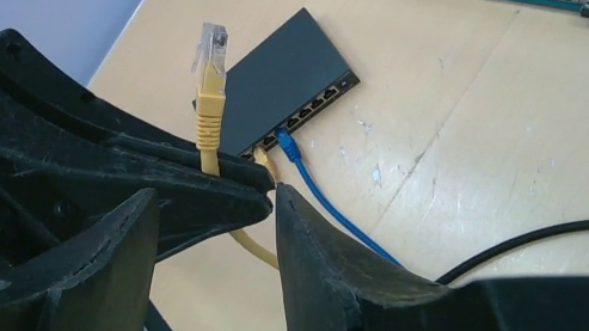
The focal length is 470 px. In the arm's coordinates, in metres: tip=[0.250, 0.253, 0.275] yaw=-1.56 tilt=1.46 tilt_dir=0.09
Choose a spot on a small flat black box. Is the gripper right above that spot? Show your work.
Small flat black box: pixel (290, 79)
Spot straight below the gripper: (441, 321)
Gap right in the image: about -0.077 m
Gap up in the image: about 0.221 m
Image right, in the arm's axes = (cos(yaw), sin(yaw)) = (cos(-1.56), sin(-1.56)) = (0.011, -1.000)
Image up, in the arm's axes = (-sin(yaw), cos(yaw)) = (1.000, 0.011)
Move = gap right * image right + gap up * image up = -0.077 * (0.011, -1.000) + 0.221 * (1.000, 0.011) = (0.220, 0.079) m
Target = tip + move = (0.250, 0.253) + (0.220, 0.079) = (0.470, 0.332) m
Distance to move = sqrt(0.220^2 + 0.079^2) = 0.234 m
Lined up (within 0.02 m)? 0.234 >= 0.02, so no
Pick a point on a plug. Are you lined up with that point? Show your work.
Plug: pixel (210, 55)
Spot straight below the gripper: (441, 321)
Gap right in the image: about 0.007 m (measured in the arm's xy plane; from this camera angle, the point appears left of the landing spot)
Gap up in the image: about 0.044 m
Image right, in the arm's axes = (cos(yaw), sin(yaw)) = (cos(-1.56), sin(-1.56)) = (0.011, -1.000)
Image up, in the arm's axes = (-sin(yaw), cos(yaw)) = (1.000, 0.011)
Move = gap right * image right + gap up * image up = 0.007 * (0.011, -1.000) + 0.044 * (1.000, 0.011) = (0.044, -0.007) m
Target = tip + move = (0.250, 0.253) + (0.044, -0.007) = (0.294, 0.246) m
Distance to move = sqrt(0.044^2 + (-0.007)^2) = 0.045 m
Lined up (within 0.02 m)? 0.045 >= 0.02, so no
